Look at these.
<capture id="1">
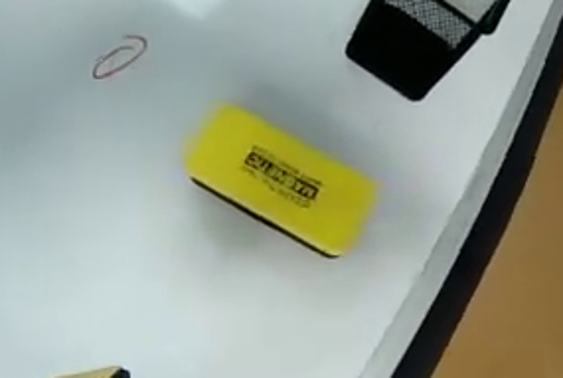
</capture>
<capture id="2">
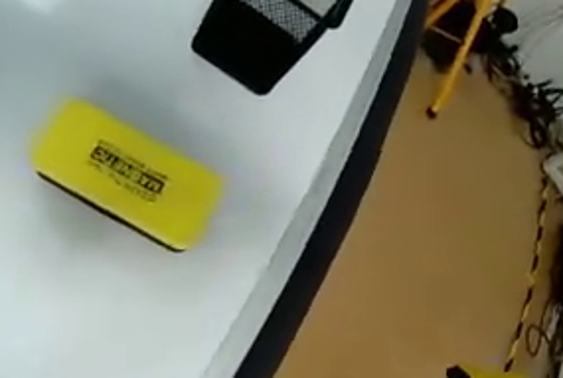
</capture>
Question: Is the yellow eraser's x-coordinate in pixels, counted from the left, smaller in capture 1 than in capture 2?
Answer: no

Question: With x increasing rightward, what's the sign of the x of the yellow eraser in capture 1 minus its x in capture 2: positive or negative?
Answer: positive

